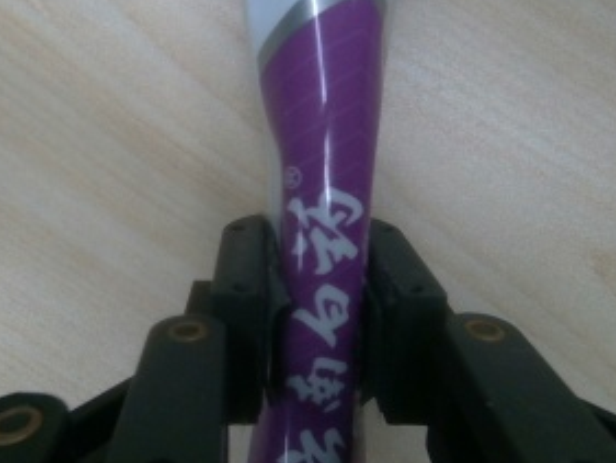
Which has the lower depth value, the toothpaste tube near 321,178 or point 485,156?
The toothpaste tube near 321,178, I think.
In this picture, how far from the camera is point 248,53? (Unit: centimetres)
It's about 10.9 centimetres away.
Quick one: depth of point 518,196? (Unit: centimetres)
11.6 centimetres, roughly.
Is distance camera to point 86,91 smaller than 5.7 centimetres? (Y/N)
N
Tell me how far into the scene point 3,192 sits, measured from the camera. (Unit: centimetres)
The camera is 11.2 centimetres from point 3,192.
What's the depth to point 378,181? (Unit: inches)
It's 4.5 inches away.
